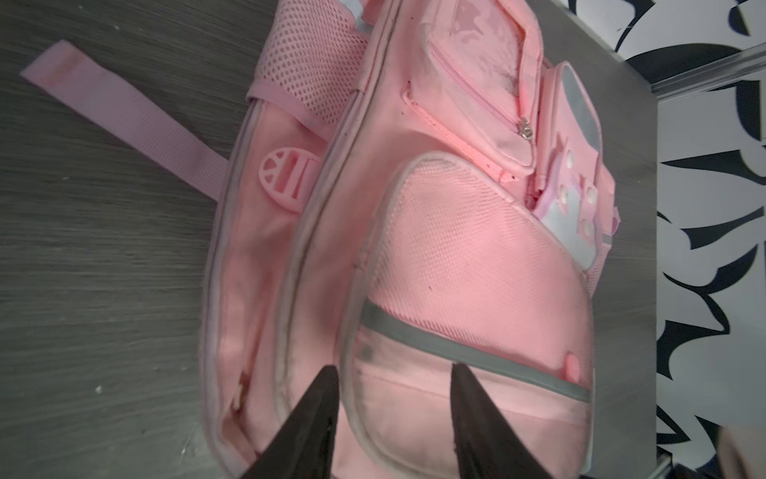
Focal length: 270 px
**For someone facing the camera, would it be right to tell them the zip at (522,127) is on their right compared to the grey strip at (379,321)?**
no

**In a re-render with exponential distance fog, which would show weaker contrast, the grey strip or the zip at (522,127)?**
the zip

**If you nudge a selection box from the grey strip to the zip at (522,127) on this image using arrow keys, do you press right or left?**
right

